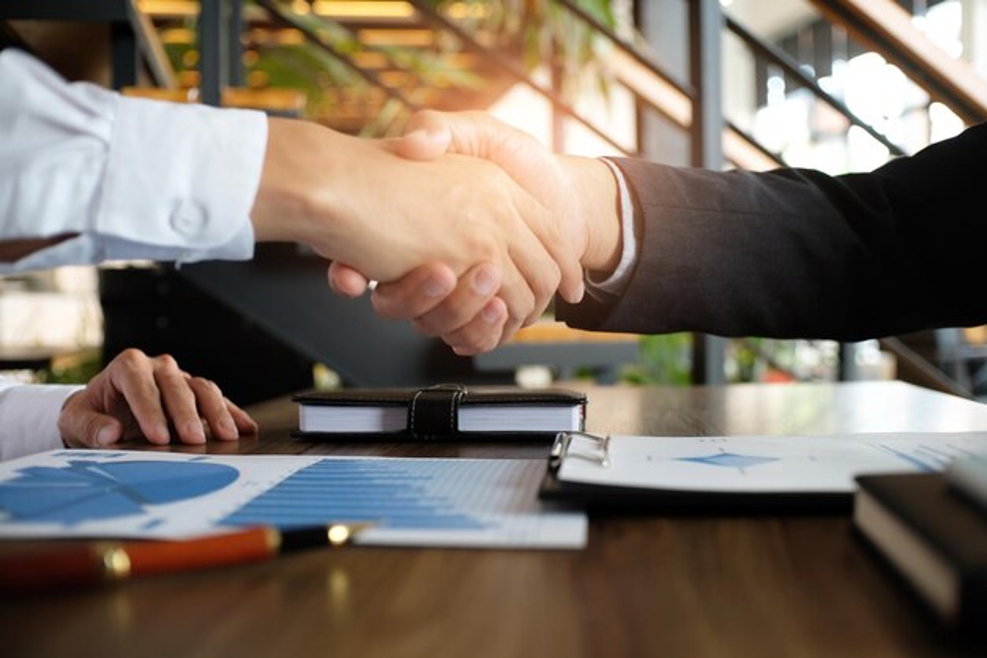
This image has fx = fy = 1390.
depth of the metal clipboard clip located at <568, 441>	98 centimetres.
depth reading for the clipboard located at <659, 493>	85 centimetres.
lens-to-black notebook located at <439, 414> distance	113 centimetres.
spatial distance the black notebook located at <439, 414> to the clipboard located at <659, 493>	32 centimetres.
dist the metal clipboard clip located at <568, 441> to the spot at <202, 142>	35 centimetres.
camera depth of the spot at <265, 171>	107 centimetres.
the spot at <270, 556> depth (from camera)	77 centimetres.
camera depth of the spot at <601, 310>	133 centimetres.
